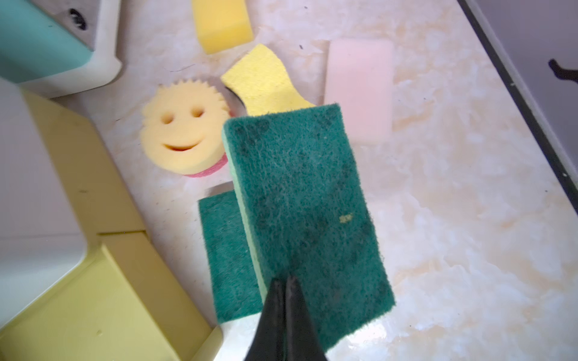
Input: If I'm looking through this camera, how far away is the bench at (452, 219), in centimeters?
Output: 20.9 centimeters
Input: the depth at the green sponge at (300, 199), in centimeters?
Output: 9.9 centimeters
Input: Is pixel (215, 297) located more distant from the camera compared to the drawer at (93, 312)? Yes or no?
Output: no
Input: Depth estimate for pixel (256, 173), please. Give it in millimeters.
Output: 94 millimeters
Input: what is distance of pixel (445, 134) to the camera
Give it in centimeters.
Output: 22.7 centimeters
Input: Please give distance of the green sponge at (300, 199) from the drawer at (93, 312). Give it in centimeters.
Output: 29.1 centimeters
